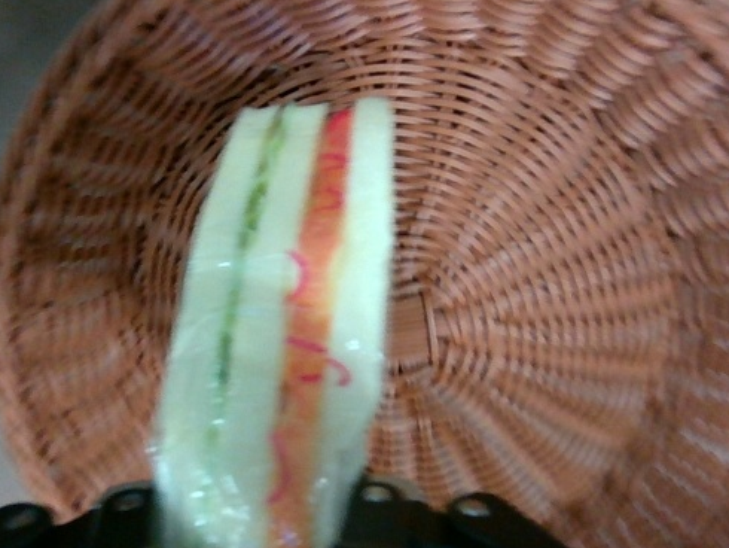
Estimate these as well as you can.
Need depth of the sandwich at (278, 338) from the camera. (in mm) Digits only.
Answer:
136
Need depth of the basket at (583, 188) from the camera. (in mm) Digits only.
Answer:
212
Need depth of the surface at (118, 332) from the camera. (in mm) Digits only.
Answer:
235
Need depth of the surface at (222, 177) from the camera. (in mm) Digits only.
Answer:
161
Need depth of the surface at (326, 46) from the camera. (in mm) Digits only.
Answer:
207
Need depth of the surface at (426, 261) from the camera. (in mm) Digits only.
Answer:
222
